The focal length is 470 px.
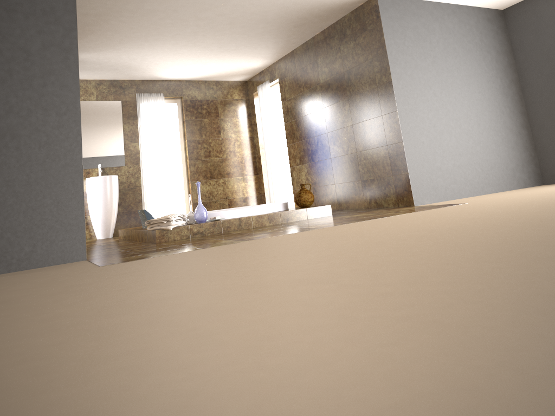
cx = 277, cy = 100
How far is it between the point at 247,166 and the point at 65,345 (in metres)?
7.37

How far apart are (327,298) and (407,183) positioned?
13.7 feet

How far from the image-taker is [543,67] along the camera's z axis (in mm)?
6213

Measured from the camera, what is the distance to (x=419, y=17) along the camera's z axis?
5875 mm

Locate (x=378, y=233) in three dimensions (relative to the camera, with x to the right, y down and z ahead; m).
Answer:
(0.61, 0.80, 2.81)

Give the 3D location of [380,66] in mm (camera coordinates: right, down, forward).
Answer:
(1224, -399, 5581)

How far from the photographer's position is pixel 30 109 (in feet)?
11.8

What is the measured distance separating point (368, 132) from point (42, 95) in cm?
367

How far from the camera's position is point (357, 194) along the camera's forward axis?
5.99 metres

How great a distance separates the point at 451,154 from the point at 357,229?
2.84 metres

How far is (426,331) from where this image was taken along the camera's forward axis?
0.90 meters

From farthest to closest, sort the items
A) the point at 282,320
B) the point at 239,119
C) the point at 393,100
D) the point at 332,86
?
the point at 239,119 > the point at 332,86 > the point at 393,100 > the point at 282,320

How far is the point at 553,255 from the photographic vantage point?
148 cm

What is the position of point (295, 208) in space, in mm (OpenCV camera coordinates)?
(212, 1264, 5456)

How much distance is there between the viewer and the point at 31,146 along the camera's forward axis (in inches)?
139

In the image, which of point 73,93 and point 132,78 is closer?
point 73,93

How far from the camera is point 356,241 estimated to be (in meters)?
2.53

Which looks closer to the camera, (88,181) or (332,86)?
(332,86)

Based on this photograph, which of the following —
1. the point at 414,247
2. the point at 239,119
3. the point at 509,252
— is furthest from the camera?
the point at 239,119

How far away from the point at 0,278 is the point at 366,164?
4.05 metres

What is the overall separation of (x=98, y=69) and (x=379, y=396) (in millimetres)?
7091

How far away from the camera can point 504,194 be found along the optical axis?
17.3ft

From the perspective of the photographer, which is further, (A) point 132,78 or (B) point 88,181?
(A) point 132,78
